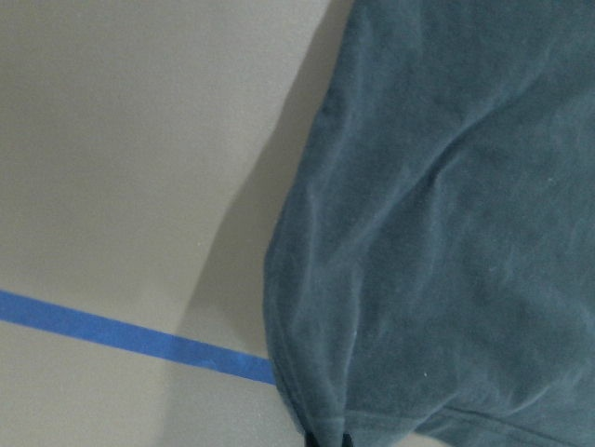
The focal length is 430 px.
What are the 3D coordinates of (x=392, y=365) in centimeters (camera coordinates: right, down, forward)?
(4.3, 6.4, 19.8)

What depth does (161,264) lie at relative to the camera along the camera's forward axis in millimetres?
160

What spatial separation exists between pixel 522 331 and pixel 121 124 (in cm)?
20.8

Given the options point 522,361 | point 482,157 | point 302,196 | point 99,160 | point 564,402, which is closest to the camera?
point 99,160

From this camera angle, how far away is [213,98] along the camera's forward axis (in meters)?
0.154

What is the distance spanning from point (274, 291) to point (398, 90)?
9.5cm

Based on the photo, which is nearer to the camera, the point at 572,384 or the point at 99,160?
the point at 99,160

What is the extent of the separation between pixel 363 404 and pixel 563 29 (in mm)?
193

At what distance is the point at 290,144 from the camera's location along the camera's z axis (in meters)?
0.167

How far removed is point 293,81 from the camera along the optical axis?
16.3 centimetres

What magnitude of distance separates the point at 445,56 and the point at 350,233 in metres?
0.083

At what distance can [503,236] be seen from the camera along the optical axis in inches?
8.19

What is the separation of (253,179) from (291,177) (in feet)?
0.050

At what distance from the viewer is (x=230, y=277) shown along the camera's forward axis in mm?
170

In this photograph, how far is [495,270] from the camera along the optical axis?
21.0 centimetres

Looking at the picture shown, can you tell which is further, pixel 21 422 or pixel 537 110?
pixel 537 110

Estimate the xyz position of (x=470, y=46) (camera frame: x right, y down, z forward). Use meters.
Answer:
(0.073, -0.076, 0.182)

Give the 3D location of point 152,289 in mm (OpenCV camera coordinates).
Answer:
(-54, 23, 161)

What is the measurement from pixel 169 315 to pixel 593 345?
22.7 cm

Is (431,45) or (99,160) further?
(431,45)

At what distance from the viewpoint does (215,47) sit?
0.151 metres

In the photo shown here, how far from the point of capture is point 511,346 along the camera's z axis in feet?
0.711

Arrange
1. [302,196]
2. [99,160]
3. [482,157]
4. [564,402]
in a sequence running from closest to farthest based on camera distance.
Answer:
[99,160] → [302,196] → [482,157] → [564,402]
